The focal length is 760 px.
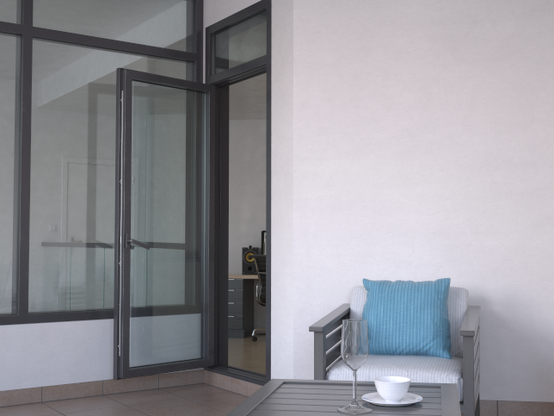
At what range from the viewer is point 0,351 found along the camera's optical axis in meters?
4.80

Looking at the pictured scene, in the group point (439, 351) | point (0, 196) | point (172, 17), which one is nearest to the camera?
point (439, 351)

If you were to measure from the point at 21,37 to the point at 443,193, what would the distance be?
2864mm

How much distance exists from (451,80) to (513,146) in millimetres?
535

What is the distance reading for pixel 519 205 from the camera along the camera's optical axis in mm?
4365

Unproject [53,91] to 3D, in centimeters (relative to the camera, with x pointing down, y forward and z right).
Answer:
(-76, 511, -147)

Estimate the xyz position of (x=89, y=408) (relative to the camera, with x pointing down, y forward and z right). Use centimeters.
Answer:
(123, 472, -115)

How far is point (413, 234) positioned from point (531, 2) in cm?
153

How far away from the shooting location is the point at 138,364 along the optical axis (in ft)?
16.6

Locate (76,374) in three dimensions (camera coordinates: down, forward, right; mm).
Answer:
(1086, 5055, -1304)

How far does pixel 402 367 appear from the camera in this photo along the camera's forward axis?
3681 mm

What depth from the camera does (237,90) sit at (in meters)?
7.91

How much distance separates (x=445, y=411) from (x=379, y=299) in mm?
1741

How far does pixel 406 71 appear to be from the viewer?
4.54m

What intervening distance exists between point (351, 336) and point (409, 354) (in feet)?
5.54

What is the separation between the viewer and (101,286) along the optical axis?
5.23m

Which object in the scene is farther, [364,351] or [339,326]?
[339,326]

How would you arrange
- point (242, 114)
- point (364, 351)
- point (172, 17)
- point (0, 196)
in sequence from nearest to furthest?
1. point (364, 351)
2. point (0, 196)
3. point (172, 17)
4. point (242, 114)

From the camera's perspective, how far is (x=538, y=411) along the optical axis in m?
4.29

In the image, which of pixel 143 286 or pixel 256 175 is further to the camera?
pixel 256 175

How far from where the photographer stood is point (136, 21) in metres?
5.45

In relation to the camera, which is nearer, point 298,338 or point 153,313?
point 298,338

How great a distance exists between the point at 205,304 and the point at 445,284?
1995mm
